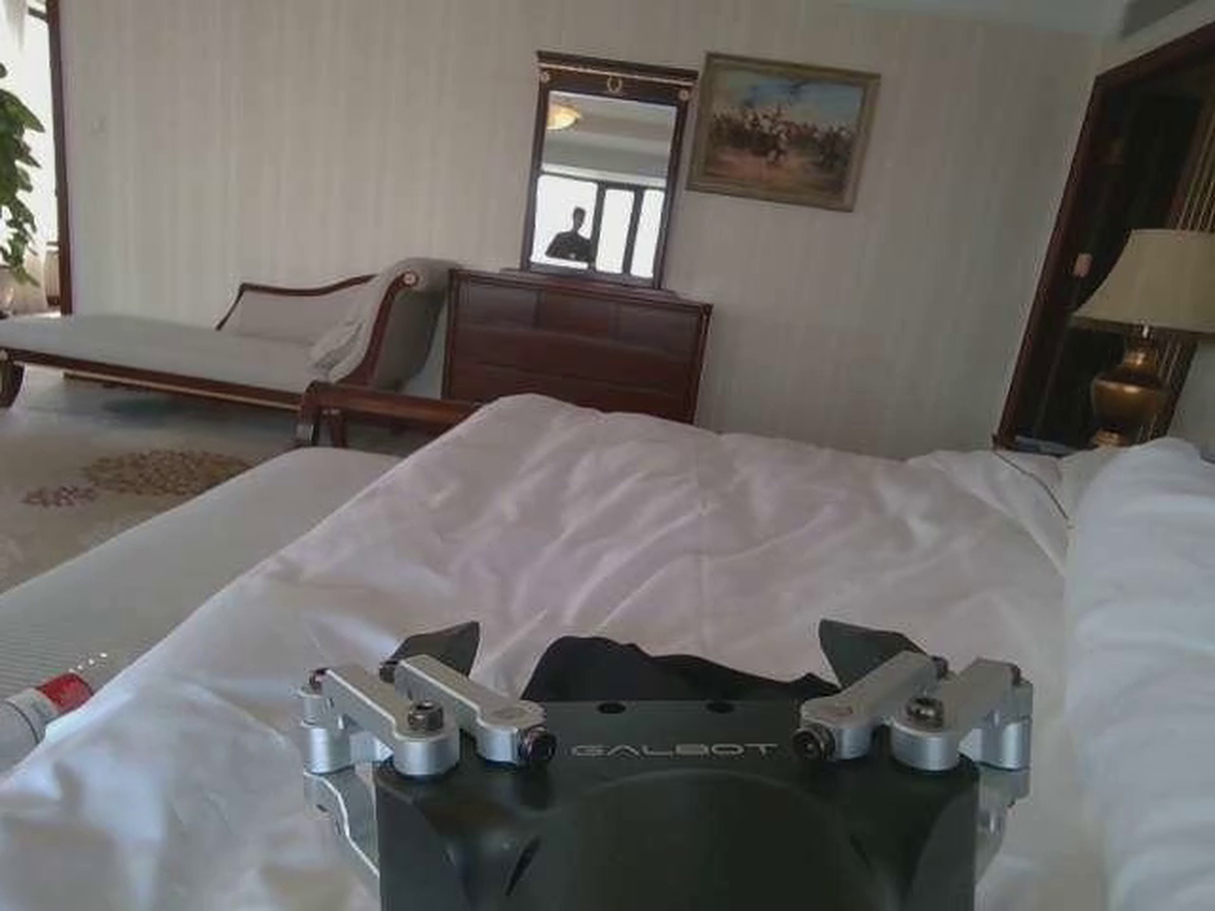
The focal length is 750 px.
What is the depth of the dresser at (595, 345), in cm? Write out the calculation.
True size ≈ 111.5 cm
Edge pixels: (448, 332), (703, 356)
Size in the image = √((703 − 448)² + (356 − 332)²) = 256 px
Depth = focal length × true size ÷ size in the image = 750 × 111.5 ÷ 256 = 326.7 cm
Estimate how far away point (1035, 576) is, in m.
1.061
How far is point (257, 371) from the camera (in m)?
3.162
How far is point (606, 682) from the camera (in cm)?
56.6
